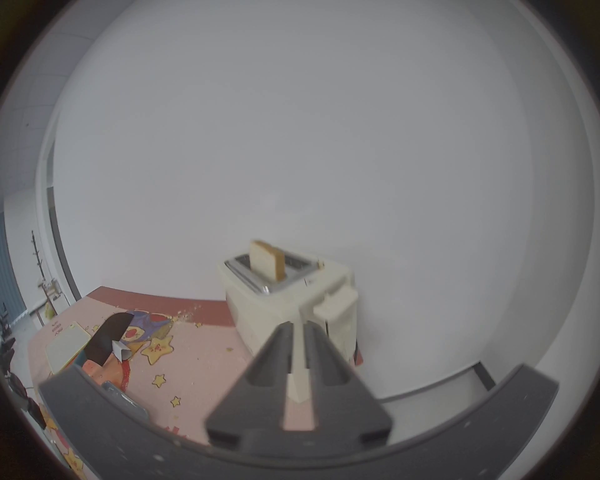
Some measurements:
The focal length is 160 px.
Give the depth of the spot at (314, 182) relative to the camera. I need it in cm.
31.4cm.
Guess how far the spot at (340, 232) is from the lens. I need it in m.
0.337m.
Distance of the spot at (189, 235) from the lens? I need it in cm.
36.9cm.
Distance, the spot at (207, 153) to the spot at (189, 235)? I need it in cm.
20.6cm.
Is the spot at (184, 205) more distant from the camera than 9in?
Yes.
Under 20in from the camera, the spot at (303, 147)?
Yes.
